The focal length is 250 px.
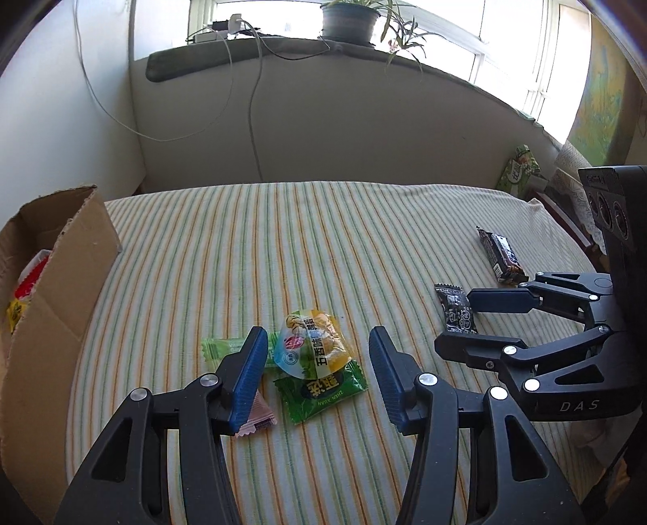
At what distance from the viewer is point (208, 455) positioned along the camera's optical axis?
45 mm

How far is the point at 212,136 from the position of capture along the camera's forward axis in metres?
0.470

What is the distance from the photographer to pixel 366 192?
253 mm

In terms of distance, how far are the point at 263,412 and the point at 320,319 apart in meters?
0.059

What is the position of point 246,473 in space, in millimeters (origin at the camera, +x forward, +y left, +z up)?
(82, 34, -95)

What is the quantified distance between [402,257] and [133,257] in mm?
221

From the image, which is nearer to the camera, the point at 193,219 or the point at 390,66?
the point at 193,219

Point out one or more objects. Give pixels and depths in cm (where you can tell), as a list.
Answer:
- pink packet (258, 420): 10.2 cm
- yellow-topped packet (313, 347): 11.8 cm
- striped cloth (283, 242): 18.9 cm
- light green packet (220, 348): 11.5 cm
- cardboard box (60, 262)

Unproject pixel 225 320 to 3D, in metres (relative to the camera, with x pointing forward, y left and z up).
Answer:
(0.139, 0.056, -0.031)

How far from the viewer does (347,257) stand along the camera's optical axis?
18.6cm

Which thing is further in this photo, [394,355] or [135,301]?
[135,301]

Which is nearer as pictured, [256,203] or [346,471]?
[346,471]

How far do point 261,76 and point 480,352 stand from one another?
568mm

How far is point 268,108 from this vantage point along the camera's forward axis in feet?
1.481

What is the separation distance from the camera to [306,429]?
0.104 m

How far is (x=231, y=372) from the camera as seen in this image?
0.264 feet

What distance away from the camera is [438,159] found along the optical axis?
62.7 cm

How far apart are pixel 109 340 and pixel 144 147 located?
55.3 cm
